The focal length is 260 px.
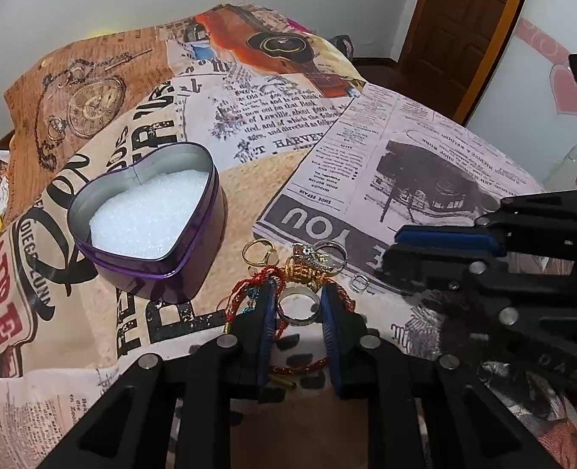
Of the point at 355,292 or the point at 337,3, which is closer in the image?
the point at 355,292

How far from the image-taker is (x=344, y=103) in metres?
0.253

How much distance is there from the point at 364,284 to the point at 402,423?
0.093m

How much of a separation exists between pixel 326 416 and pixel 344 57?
70.4 cm

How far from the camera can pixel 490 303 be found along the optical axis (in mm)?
71

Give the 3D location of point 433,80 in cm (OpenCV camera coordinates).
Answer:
(107.3, -114.8, 148.4)

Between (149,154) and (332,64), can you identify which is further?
(332,64)

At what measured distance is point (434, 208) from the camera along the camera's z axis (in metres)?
0.168

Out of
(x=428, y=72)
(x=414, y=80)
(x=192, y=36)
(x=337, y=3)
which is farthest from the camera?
(x=414, y=80)

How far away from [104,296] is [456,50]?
82.21 inches

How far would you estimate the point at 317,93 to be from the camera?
25.4 cm

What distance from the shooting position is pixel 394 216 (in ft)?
0.543

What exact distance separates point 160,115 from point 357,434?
0.891ft

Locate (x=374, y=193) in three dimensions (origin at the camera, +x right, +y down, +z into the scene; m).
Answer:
(0.060, -0.029, 0.176)

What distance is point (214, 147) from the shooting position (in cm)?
20.2

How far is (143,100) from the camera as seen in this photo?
27.8 centimetres

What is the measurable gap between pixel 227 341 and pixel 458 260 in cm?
9.6

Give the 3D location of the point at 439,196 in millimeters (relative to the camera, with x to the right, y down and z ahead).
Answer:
(114, -28, 174)

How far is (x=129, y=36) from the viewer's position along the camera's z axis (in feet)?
1.429

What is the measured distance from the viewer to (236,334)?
8.6 cm

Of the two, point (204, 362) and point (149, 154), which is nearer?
point (204, 362)

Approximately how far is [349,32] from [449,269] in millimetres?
1946

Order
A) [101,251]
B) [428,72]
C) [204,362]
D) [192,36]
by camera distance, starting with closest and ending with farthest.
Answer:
[204,362] < [101,251] < [192,36] < [428,72]
